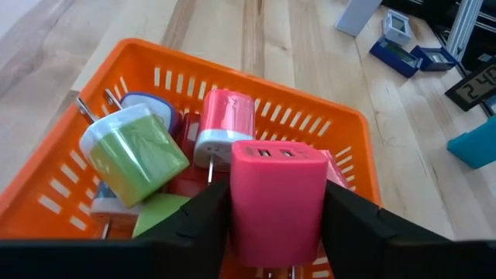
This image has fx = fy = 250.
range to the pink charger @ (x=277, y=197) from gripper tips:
2.9 cm
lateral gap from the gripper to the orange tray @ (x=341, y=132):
right: 5.0 cm
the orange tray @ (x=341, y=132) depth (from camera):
16.5 cm
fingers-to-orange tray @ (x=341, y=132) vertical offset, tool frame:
up: 0.5 cm
